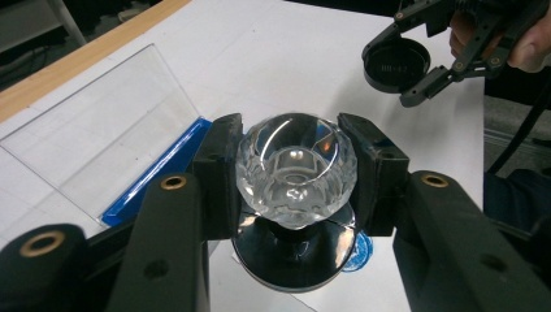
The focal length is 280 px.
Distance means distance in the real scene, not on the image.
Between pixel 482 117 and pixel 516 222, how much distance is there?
11.7 centimetres

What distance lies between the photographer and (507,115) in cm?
113.5

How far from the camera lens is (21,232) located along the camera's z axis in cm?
23.5

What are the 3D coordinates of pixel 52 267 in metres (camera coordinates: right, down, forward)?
(-0.041, 0.020, 0.051)

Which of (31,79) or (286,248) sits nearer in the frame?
(286,248)

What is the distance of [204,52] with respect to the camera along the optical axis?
1.351 ft

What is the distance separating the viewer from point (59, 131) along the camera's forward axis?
200mm

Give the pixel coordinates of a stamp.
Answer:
(295, 170)

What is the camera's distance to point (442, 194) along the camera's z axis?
7.0 cm

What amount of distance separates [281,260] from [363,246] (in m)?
0.139

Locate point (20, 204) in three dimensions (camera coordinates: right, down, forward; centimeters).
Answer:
(-23.0, 4.3, 25.2)

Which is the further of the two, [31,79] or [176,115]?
[31,79]

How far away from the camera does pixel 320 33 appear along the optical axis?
1.446 ft

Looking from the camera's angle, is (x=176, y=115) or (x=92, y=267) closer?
(x=92, y=267)

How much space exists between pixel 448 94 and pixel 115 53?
0.460 metres

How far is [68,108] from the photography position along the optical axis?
7.97 inches

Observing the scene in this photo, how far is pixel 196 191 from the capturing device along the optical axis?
0.239 ft

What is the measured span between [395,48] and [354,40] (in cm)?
19.5
